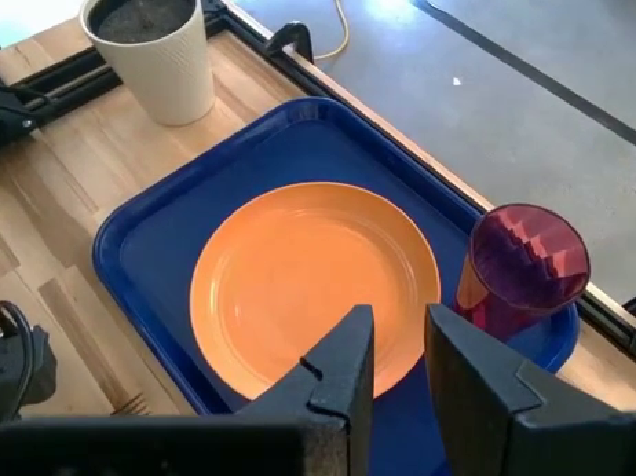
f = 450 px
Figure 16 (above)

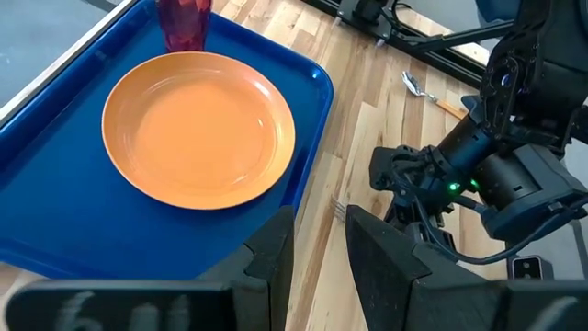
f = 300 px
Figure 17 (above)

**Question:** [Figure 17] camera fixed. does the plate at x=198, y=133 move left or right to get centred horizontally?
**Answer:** right

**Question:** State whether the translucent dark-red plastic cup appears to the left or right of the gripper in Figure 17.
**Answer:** left

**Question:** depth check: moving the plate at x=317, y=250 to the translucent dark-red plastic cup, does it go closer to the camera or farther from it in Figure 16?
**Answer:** closer

